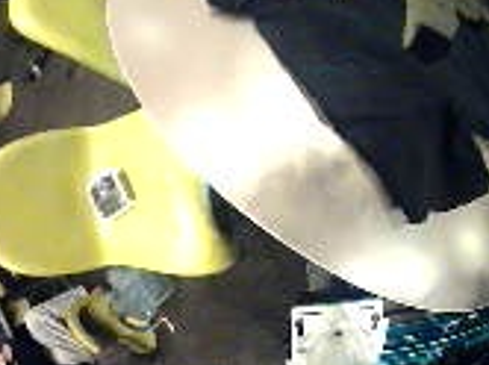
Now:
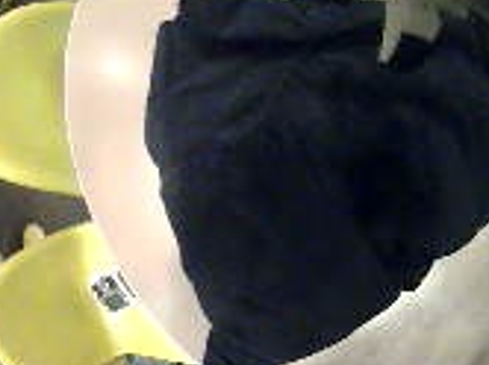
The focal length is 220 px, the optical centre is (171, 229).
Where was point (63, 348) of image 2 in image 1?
[50, 245]
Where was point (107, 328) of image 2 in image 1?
[99, 236]
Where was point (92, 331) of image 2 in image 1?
[84, 237]
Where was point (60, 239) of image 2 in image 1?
[69, 136]
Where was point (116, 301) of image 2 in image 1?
[112, 205]
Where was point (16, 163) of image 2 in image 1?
[52, 31]
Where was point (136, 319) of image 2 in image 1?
[128, 226]
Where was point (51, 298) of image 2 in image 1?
[49, 193]
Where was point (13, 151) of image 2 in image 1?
[51, 24]
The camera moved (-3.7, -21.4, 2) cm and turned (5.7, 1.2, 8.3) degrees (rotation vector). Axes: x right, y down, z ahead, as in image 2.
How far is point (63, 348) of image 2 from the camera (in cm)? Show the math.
In image 1: (50, 245)
Lens distortion: too large to triangulate
Depth ≈ 61.2 cm
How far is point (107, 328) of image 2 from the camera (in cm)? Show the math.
In image 1: (99, 236)
Lens distortion: too large to triangulate
Depth ≈ 74.4 cm
